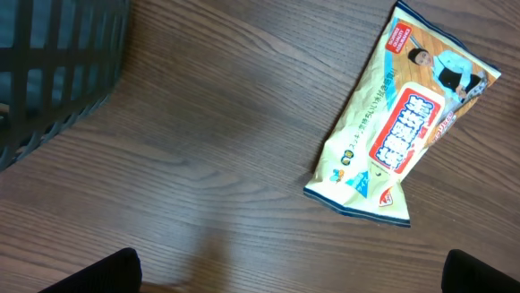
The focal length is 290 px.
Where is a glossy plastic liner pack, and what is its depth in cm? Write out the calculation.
Location: (424, 81)
Opposite edges: (351, 216), (451, 34)
Apparent size = sqrt((451 - 351)**2 + (216 - 34)**2) = 208 px
True size ~ 22.8 cm
Distance from the camera = focal length * true size / apparent size = 290 * 22.8 / 208 = 31.8 cm
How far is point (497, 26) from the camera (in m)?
0.328
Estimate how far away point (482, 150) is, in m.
0.379
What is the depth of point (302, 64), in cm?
31.5
